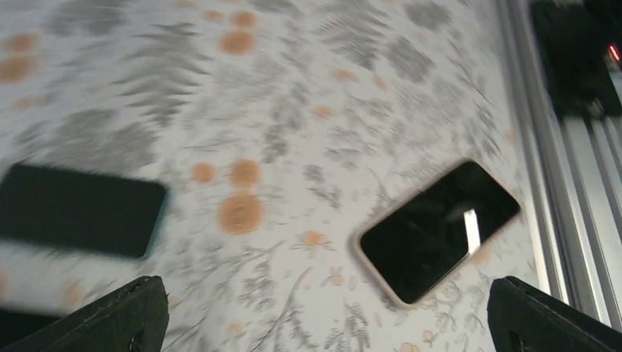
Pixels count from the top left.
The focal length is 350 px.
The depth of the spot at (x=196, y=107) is 36.1 cm.
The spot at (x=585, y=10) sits 35.2 cm from the camera.
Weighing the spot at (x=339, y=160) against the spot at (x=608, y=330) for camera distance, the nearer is the spot at (x=608, y=330).
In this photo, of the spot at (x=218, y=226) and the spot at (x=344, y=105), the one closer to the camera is the spot at (x=218, y=226).
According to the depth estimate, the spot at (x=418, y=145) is 34.7 cm from the camera.
